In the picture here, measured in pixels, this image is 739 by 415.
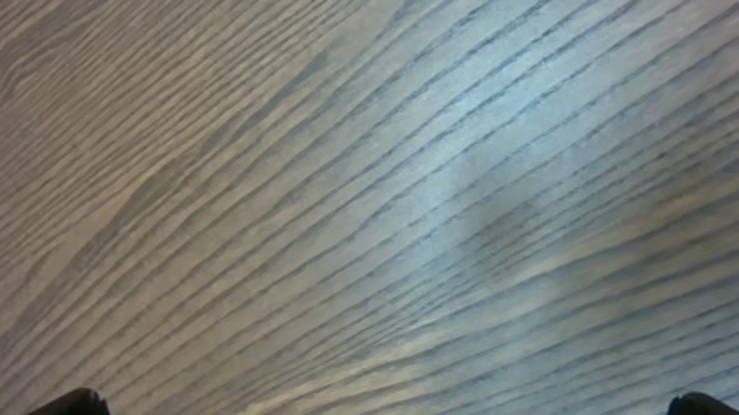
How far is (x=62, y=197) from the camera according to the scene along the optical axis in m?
0.310

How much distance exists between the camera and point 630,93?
0.695 ft

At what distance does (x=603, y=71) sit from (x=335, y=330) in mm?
154

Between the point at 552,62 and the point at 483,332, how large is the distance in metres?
0.110

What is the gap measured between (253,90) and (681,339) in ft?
0.662

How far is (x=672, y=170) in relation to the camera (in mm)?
210

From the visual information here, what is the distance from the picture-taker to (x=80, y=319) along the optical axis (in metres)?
0.316

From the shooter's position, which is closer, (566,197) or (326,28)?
(566,197)

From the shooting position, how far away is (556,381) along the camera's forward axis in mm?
234

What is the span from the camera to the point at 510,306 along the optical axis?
0.777ft

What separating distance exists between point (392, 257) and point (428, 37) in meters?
0.092

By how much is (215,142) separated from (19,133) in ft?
0.398

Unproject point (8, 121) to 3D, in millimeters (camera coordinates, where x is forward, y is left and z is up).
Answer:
(316, 191, 46)

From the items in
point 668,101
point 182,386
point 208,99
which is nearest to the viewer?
point 668,101

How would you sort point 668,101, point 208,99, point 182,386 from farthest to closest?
point 182,386
point 208,99
point 668,101

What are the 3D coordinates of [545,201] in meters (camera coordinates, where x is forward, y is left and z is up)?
(0.227, -0.068, 0.002)

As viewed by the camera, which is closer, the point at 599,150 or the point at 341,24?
the point at 599,150

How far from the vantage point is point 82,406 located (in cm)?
8.9

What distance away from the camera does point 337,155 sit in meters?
0.254

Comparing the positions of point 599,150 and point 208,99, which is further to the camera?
point 208,99

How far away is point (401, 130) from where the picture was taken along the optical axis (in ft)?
0.797

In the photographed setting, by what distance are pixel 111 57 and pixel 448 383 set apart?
0.720 ft

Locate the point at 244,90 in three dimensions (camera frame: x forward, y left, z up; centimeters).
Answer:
(26.5, 5.5, 5.2)
